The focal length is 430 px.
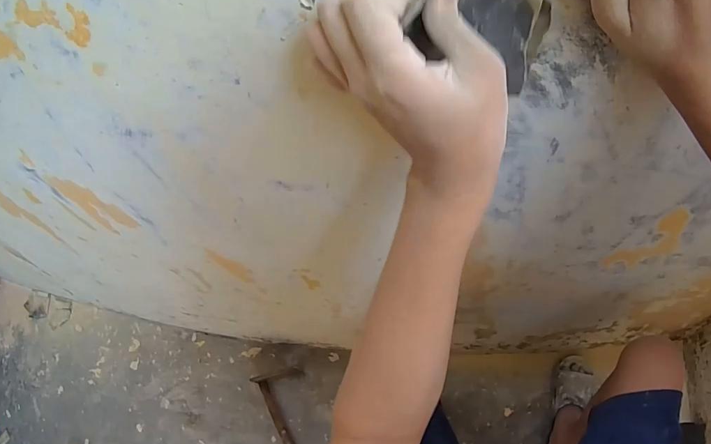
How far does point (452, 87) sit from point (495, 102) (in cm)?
3.2

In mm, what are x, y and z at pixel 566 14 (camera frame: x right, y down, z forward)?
(122, -123, 211)

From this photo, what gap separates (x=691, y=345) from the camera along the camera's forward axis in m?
0.790

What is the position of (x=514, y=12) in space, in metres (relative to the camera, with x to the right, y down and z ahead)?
(0.089, -0.122, 0.215)

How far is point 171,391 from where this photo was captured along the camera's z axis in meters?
1.161

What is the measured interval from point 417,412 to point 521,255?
0.863 ft

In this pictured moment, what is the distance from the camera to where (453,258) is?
272 mm

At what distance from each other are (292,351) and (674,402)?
945mm

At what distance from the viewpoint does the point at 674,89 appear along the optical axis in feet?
0.627

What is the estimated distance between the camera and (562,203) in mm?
387

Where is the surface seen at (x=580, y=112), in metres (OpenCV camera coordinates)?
(0.165, -0.081, 0.279)

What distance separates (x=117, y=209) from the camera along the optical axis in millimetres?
548

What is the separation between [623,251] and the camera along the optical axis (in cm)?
45.6

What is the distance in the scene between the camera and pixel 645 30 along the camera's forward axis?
0.547 ft

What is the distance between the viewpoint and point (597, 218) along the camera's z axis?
0.404 meters
